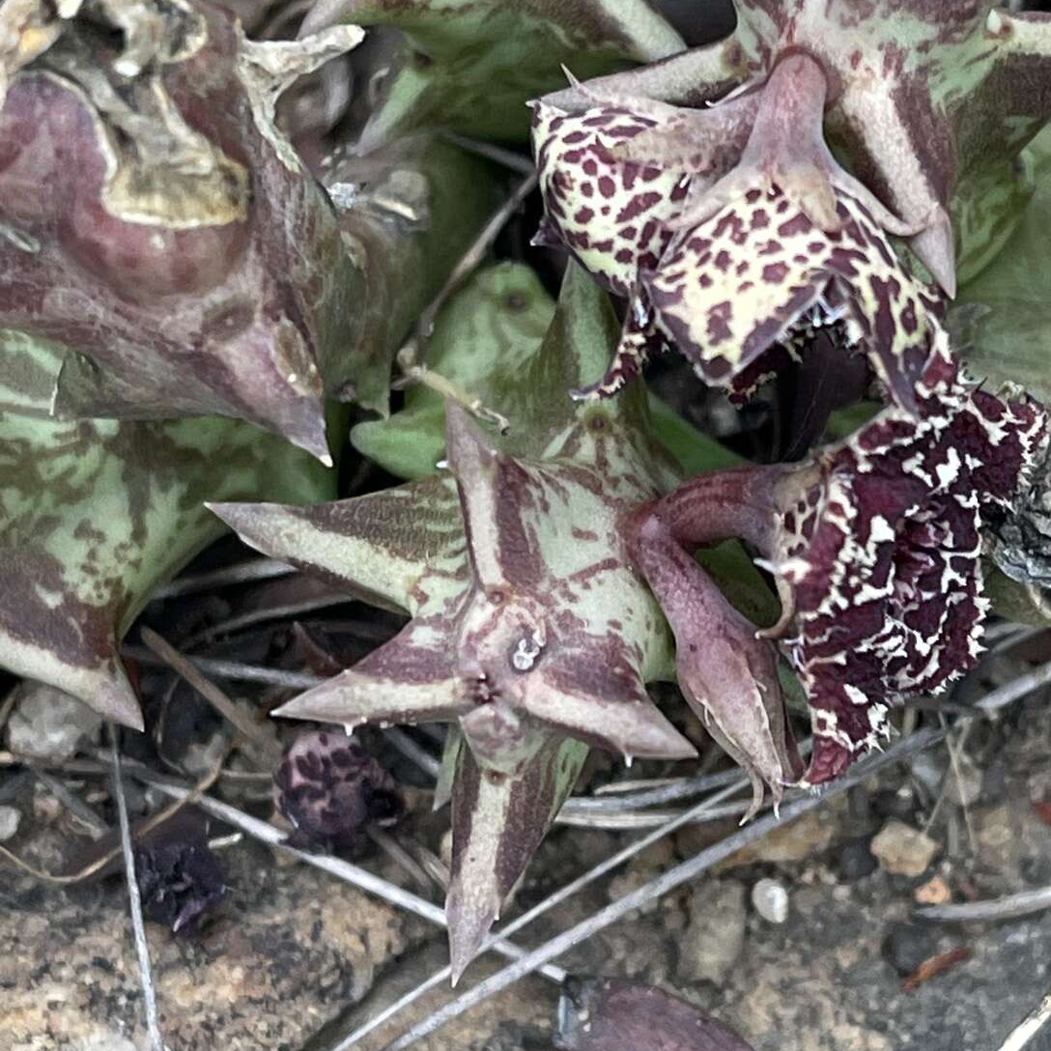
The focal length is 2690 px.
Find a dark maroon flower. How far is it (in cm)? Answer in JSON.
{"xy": [859, 569], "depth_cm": 16.2}
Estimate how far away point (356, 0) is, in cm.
17.8
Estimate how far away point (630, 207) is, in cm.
16.2
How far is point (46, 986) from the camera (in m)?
0.195
